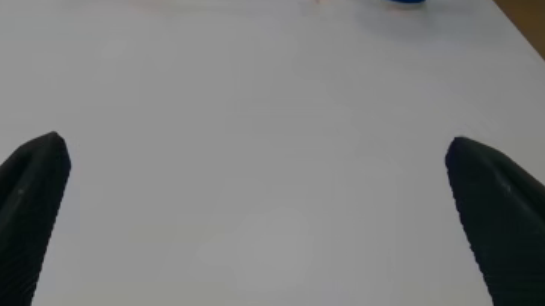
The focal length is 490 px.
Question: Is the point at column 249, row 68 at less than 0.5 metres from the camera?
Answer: Yes.

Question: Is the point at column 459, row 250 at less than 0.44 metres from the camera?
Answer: Yes.

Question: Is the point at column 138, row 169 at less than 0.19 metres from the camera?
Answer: No.

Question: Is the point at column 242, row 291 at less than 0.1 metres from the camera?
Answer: No.

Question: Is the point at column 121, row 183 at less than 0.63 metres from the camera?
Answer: Yes.

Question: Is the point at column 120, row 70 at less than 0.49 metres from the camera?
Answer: Yes.

